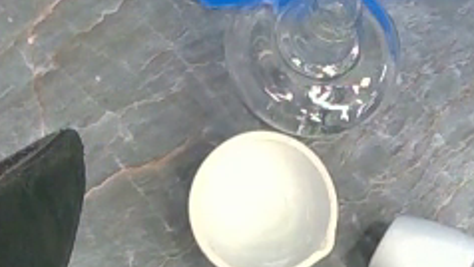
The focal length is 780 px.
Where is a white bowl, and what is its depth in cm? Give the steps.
Location: (261, 194)
Opposite edges: (190, 207), (337, 207)
Apparent size = 337 - 190 = 147 px
Real size ≈ 6.4 cm
Depth = focal length · real size / apparent size = 780 · 6.4 / 147 = 34.0 cm
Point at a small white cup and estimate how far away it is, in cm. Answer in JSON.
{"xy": [421, 260], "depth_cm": 33.0}
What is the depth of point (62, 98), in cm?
36.3
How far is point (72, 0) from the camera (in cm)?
38.0
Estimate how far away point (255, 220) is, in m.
0.35
